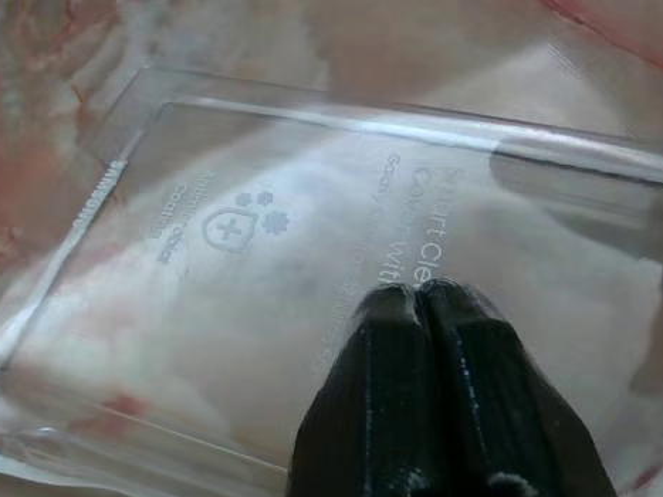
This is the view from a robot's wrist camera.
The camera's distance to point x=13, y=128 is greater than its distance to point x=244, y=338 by 0.05 m.
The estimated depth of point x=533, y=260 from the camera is 0.13 m.
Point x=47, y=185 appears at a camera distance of 0.16 m.
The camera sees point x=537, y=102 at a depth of 0.15 m.
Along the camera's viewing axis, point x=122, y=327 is 0.14 m out.
